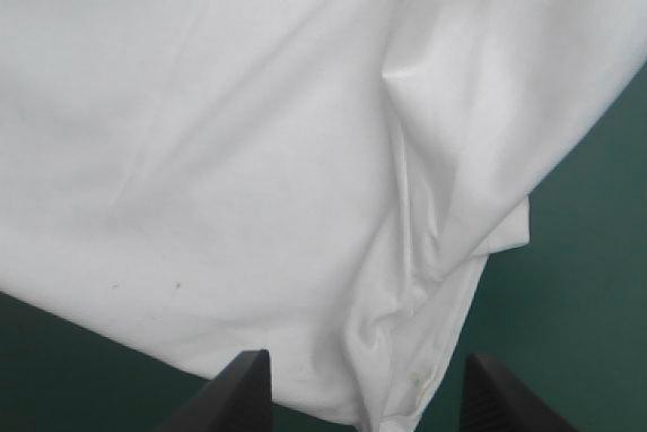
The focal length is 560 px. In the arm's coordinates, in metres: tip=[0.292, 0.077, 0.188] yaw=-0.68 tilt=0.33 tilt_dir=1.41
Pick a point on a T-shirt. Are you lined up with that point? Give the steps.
T-shirt: pixel (408, 385)
Going straight down, the gripper lands at: (402, 311)
Offset right in the picture: about 0.002 m
Offset up in the picture: about -0.032 m
Picture right, in the arm's axes = (cos(yaw), sin(yaw)) = (cos(-0.68), sin(-0.68)) = (0.778, -0.629)
Picture up, in the arm's axes = (-sin(yaw), cos(yaw)) = (0.629, 0.778)
Move = offset right * picture right + offset up * picture up = 0.002 * (0.778, -0.629) + (-0.032) * (0.629, 0.778) = (-0.019, -0.026) m
New position = tip + move = (0.292, 0.077) + (-0.019, -0.026) = (0.273, 0.051) m
Length of the move = sqrt((-0.019)^2 + (-0.026)^2) = 0.032 m
Lined up (within 0.02 m)? 0.032 >= 0.02, so no
